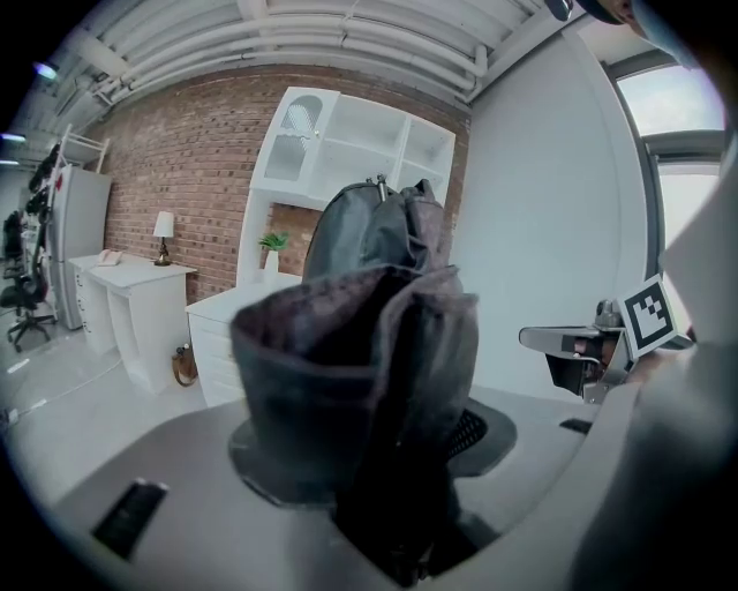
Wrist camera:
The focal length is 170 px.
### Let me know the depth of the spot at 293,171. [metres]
0.701

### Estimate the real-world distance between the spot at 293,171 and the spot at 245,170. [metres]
0.588

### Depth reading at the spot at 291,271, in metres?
1.108

